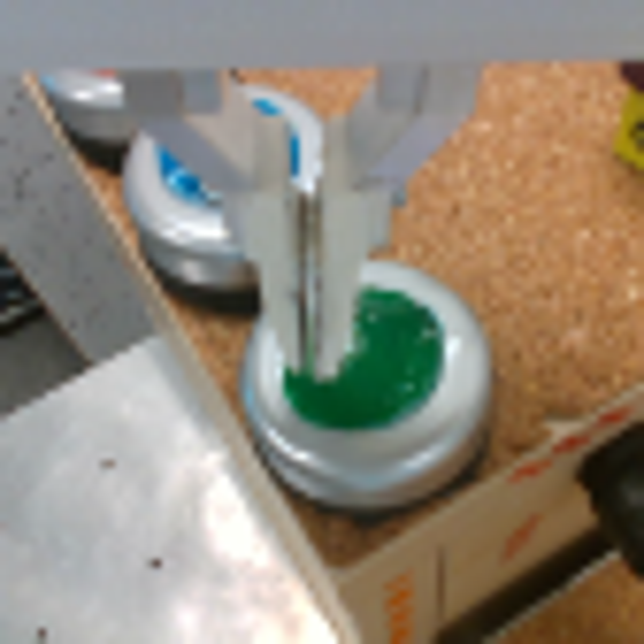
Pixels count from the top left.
**Question:** Please report the distance between the lens and the spot at (42, 348). Answer in a sentence.
**Answer:** The camera sees the spot at (42, 348) at a depth of 170.8 cm.

**Question:** I want to know how far the spot at (187, 548) is from the spot at (42, 348). Answer in a sentence.
**Answer:** The spot at (187, 548) and the spot at (42, 348) sit about 115.5 cm from each other.

**Question:** Give me the range from the camera to the spot at (287, 624). Answer in a sentence.
**Answer:** Looking through the camera, the spot at (287, 624) is about 63.2 cm away.

**Question:** For the log: distance between the spot at (287, 624) and the spot at (103, 609)? Answer in a sentence.
**Answer:** In the real scene, the spot at (287, 624) and the spot at (103, 609) are separated by 15.0 cm, point to point.

**Question:** What's the 3D distance the spot at (49, 364) to the spot at (601, 540)? Answer in a sentence.
**Answer:** Taking depth into account, the spot at (49, 364) and the spot at (601, 540) are 144.7 cm apart.

**Question:** distance camera the spot at (19, 203)
Answer in a sentence.
**Answer:** The image puts the spot at (19, 203) at a depth of 120.7 cm.

